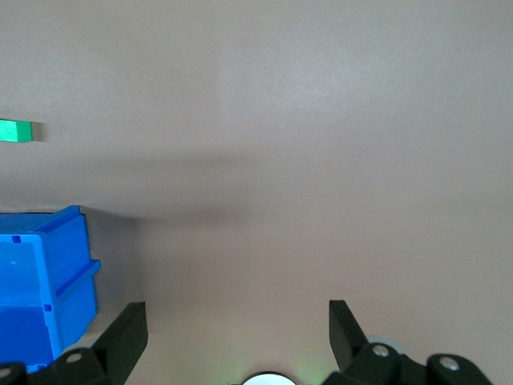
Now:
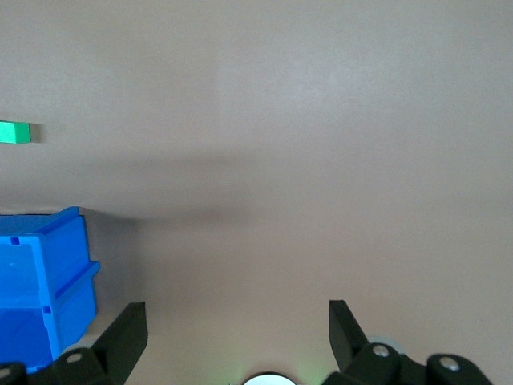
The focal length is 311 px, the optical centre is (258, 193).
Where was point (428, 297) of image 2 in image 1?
[428, 297]
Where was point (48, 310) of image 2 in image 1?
[49, 309]
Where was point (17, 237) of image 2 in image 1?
[18, 236]
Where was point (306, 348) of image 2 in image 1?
[306, 348]
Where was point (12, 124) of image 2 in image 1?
[13, 123]
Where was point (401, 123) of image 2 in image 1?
[402, 123]
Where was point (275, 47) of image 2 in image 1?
[276, 47]
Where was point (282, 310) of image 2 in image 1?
[282, 310]
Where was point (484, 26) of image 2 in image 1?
[485, 27]
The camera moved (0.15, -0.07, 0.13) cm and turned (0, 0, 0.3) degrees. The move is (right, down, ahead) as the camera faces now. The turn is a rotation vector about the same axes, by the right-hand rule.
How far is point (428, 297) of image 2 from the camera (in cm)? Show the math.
In image 1: (428, 297)
Lens distortion: small
With the camera's turn undone = (428, 297) rotated by (0, 0, -0.3) degrees = (429, 296)
Shift in x = 429 − 428 = 1 px, too small to triangulate
Depth ≈ 62.9 cm
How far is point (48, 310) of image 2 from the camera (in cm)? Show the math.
In image 1: (49, 309)
Lens distortion: small
With the camera's turn undone = (49, 309) rotated by (0, 0, -0.3) degrees = (50, 310)
Shift in x = 50 − 48 = 2 px, too small to triangulate
Depth ≈ 48.4 cm
